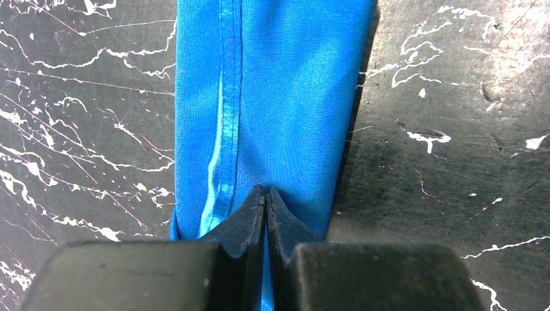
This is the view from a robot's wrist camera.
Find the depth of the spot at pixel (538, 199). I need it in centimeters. 10.7 cm
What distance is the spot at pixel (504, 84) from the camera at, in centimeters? 10.3 cm
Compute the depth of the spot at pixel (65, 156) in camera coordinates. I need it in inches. 9.3 in
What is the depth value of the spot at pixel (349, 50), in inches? 4.5 in
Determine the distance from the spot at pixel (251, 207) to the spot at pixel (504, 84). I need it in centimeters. 10.5 cm
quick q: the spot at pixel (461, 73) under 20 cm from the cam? yes
